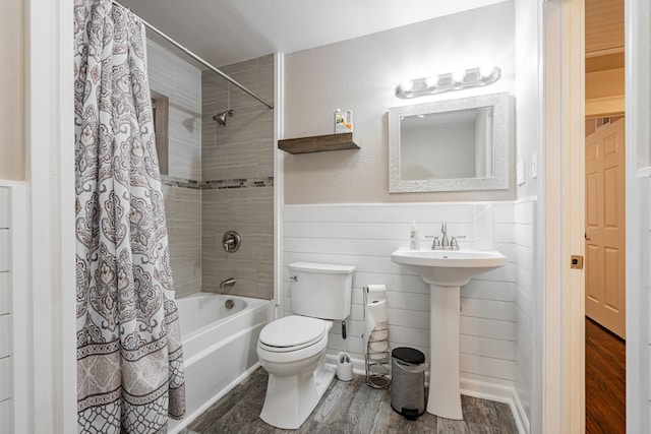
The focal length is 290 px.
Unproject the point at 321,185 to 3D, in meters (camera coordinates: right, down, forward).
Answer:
(-0.03, -0.23, 2.13)

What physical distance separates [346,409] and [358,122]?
1768mm

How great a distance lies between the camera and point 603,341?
8.07ft

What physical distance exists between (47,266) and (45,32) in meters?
0.59

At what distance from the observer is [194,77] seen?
2438 mm

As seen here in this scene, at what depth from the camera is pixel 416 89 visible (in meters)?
1.85

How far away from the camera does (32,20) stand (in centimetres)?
71

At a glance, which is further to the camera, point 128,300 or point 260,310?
point 260,310

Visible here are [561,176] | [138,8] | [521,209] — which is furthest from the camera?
[138,8]

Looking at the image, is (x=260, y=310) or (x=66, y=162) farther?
(x=260, y=310)

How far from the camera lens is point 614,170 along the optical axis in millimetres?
2533

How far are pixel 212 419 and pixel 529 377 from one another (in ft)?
5.19

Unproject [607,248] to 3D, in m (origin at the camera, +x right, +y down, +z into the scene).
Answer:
(2.58, 0.29, 2.67)

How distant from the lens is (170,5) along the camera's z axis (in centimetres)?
179

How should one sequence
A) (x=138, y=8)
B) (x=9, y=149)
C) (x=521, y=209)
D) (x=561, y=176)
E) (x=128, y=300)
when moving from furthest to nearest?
(x=138, y=8) → (x=521, y=209) → (x=561, y=176) → (x=128, y=300) → (x=9, y=149)

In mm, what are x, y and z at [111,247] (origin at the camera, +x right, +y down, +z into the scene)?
(-702, 100, 957)

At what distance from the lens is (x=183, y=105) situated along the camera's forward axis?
7.70 ft

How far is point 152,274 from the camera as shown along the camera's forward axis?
102 cm

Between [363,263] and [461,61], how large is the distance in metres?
1.42

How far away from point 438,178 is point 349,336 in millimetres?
1222

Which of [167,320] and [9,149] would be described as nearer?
[9,149]

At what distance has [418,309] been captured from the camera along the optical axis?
6.08ft

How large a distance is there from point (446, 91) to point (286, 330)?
1.72 m
